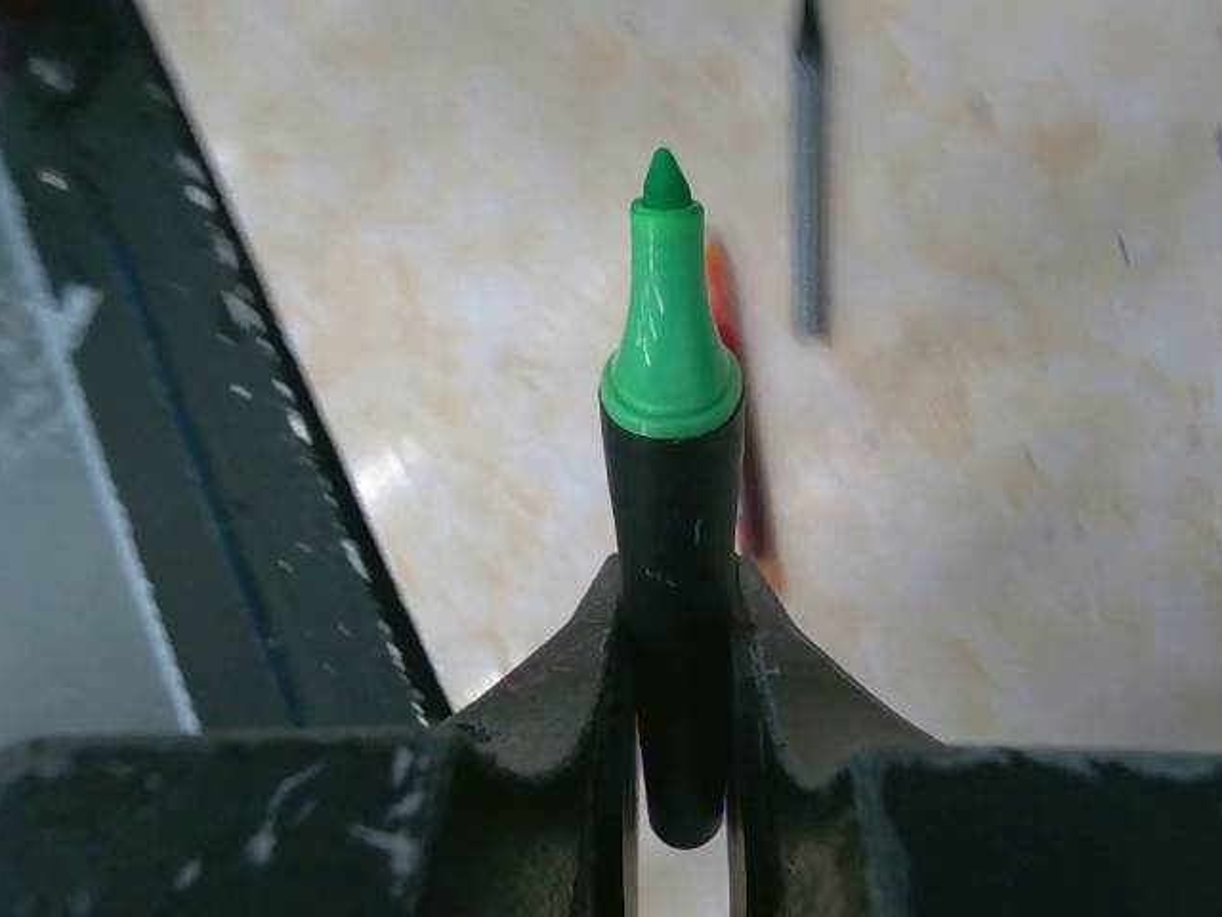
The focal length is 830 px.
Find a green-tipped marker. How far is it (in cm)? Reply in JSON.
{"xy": [669, 381], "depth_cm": 8.7}
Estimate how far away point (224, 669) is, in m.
0.352
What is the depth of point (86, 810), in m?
0.033
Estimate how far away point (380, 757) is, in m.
0.035
